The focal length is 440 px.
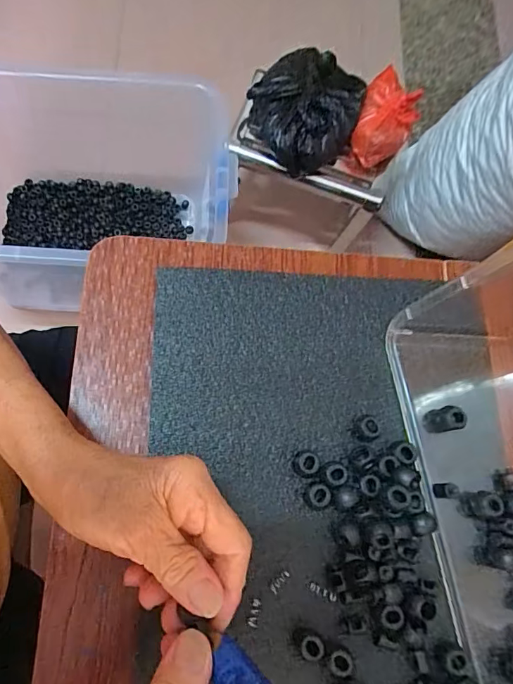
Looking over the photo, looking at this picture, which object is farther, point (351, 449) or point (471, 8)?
point (471, 8)

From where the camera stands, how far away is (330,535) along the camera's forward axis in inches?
11.42

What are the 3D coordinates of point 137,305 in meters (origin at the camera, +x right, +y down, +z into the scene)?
(-0.096, -0.027, 0.333)

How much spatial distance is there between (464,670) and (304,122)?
74.0 cm

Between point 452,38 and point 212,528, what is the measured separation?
5.021 ft

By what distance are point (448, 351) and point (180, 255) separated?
21.2cm

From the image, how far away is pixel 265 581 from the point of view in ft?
0.90

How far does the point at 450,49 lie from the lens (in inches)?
53.47

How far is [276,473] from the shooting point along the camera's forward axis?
302mm

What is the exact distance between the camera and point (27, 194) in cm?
87.3

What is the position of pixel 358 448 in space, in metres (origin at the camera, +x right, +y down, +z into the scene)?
(0.066, 0.076, 0.315)

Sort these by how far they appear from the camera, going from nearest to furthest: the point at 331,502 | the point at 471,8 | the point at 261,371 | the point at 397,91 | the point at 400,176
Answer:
the point at 331,502
the point at 261,371
the point at 397,91
the point at 400,176
the point at 471,8

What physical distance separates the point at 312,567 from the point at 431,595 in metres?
0.07

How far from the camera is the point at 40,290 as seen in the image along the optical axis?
0.83 meters

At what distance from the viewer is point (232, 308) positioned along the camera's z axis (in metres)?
0.33

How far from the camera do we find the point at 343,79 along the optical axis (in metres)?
0.83

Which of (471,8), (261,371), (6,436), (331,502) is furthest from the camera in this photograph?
(471,8)

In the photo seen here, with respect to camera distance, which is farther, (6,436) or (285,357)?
(285,357)

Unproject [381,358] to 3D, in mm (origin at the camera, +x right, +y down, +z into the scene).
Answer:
(86, 15, 346)

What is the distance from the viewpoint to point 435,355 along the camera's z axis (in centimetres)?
35.1

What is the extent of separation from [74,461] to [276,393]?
6.29 inches

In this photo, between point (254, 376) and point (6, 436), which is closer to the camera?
point (6, 436)

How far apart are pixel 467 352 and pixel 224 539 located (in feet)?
0.78
